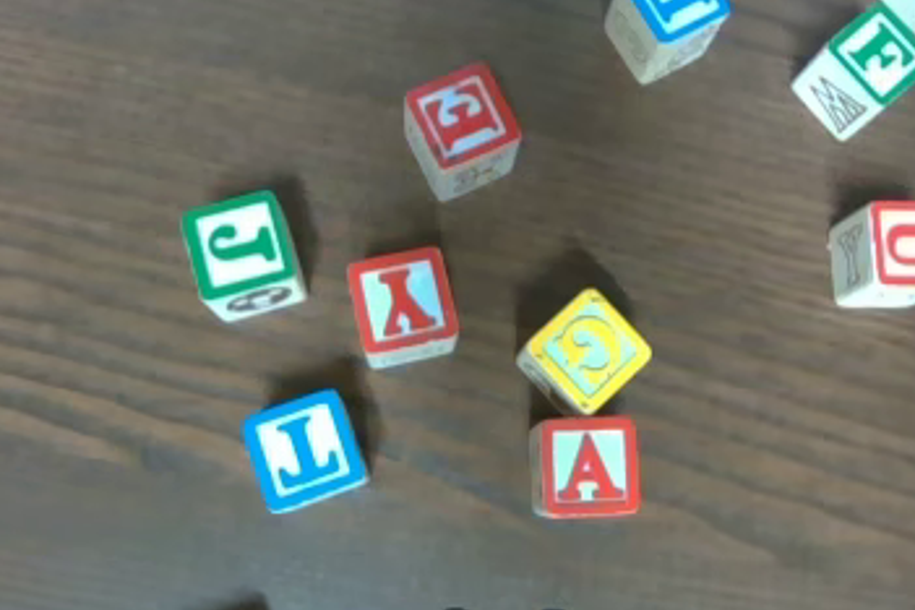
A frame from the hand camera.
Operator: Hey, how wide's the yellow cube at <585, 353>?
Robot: 3.4cm
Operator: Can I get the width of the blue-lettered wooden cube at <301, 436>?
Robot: 3.0cm
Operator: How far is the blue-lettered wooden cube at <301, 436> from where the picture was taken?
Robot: 25.6cm
